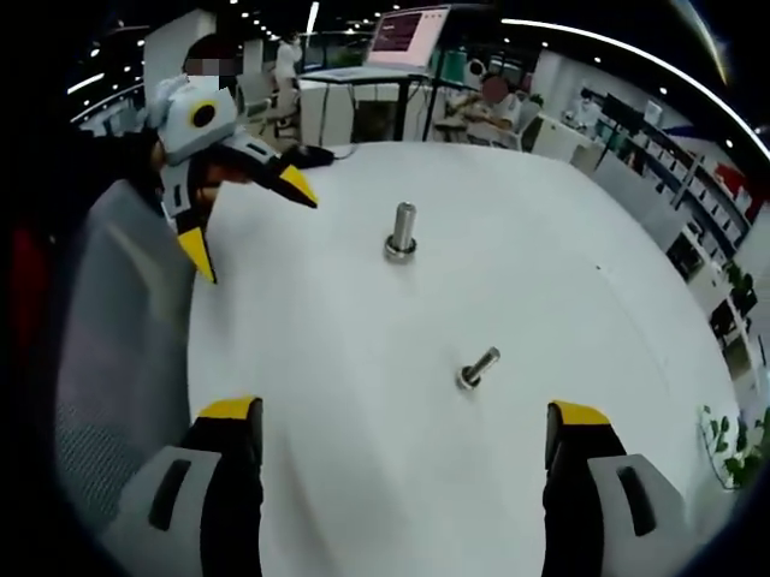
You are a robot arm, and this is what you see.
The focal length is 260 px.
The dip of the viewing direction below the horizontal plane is 51°.
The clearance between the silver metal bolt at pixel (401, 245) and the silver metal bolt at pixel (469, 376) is 12.9 centimeters.
